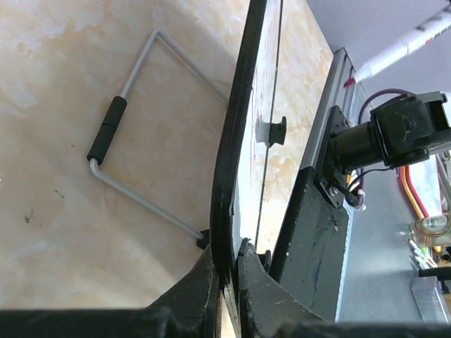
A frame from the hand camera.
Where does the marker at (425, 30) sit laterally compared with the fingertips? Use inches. Right: 3.9 in
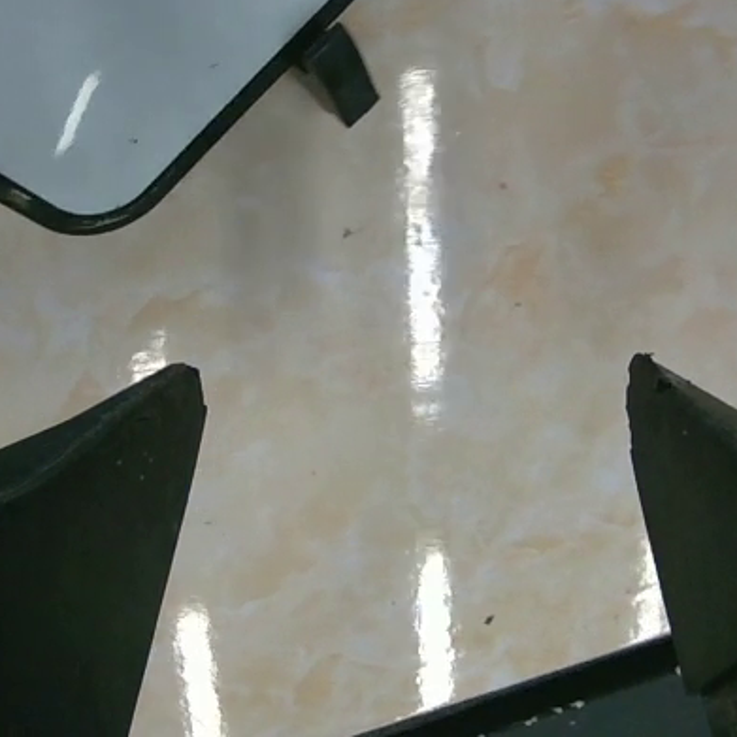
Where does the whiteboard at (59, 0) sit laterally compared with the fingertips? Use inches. Left: 2.7 in
